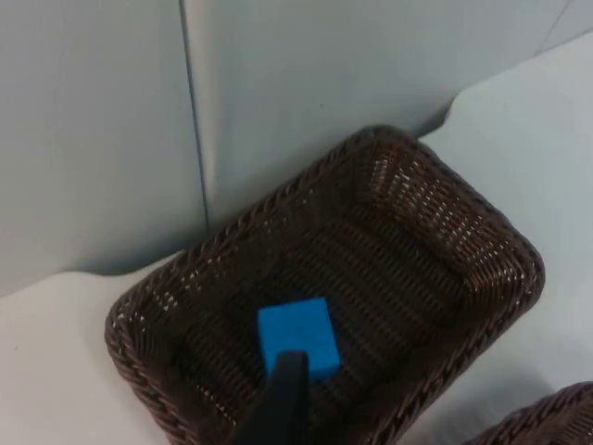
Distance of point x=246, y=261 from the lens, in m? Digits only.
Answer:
0.44
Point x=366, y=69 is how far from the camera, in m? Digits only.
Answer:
0.46
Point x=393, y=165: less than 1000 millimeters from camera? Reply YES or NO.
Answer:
YES
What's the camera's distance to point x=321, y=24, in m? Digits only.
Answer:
0.38
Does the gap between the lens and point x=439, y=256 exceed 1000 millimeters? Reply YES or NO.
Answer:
NO
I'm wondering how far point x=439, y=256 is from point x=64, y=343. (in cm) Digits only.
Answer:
31
